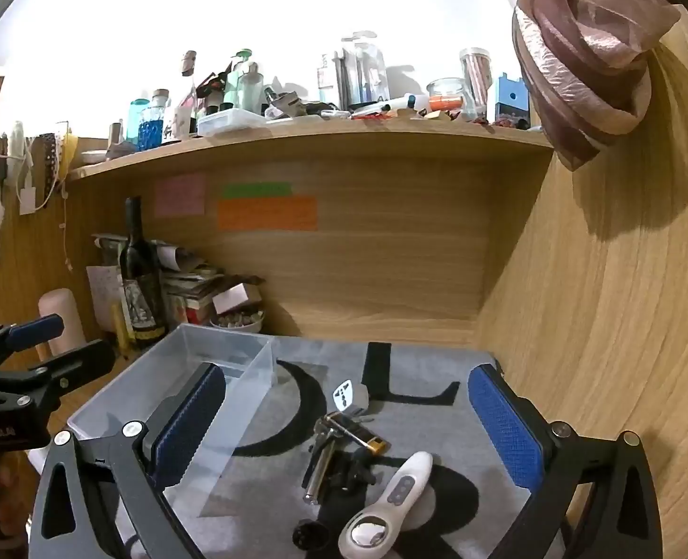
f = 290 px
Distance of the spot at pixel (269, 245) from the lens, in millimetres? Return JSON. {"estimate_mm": 553}
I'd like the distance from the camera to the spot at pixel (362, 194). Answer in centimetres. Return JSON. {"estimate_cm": 50.4}
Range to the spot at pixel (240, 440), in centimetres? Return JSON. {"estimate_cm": 29.3}
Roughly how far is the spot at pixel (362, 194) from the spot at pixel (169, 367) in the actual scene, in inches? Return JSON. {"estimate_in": 16.9}
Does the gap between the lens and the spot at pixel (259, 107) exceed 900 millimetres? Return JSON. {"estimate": false}
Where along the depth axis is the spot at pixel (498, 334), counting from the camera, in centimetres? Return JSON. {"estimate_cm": 42.0}
